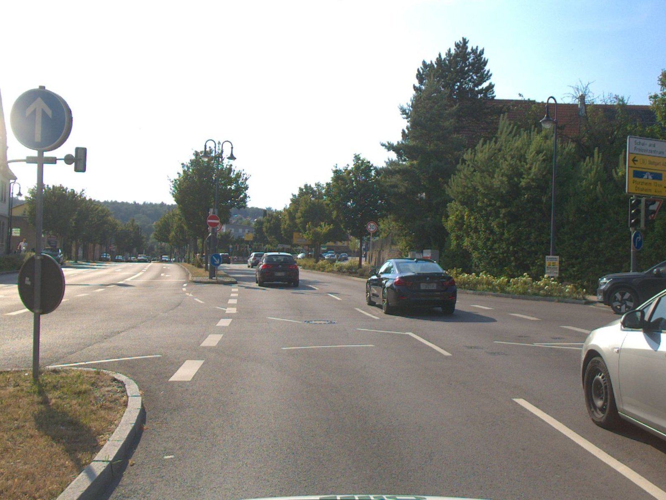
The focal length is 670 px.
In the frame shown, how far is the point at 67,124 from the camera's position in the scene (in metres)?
6.90

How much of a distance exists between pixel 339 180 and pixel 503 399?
1419 inches

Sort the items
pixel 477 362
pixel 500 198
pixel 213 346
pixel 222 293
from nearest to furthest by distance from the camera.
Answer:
pixel 477 362 → pixel 213 346 → pixel 222 293 → pixel 500 198

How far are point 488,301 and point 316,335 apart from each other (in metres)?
11.2

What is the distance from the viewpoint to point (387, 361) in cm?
934

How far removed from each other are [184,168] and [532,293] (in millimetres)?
27745

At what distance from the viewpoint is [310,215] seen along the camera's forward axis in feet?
218

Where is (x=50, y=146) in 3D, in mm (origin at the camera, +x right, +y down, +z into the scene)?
(-2904, -1009, 6908)

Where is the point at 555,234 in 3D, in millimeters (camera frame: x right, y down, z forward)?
(8073, -538, 24356)

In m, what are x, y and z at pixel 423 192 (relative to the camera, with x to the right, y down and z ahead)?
(5.58, -3.36, 41.09)

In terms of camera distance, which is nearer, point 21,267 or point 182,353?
point 182,353

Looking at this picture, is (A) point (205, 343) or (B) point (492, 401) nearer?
(B) point (492, 401)

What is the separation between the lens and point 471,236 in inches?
1270

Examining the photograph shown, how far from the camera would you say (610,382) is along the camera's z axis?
6041mm

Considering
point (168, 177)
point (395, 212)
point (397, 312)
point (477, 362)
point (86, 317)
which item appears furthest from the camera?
point (168, 177)

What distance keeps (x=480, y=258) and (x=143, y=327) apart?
2129 cm

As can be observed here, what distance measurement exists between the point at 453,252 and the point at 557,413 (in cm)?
2750

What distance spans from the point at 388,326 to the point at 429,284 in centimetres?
286

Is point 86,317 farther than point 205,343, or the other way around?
point 86,317

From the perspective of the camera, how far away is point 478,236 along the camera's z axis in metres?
31.6

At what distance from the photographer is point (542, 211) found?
27.7 metres

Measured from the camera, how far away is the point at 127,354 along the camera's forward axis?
9711 mm

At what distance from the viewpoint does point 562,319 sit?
15823mm
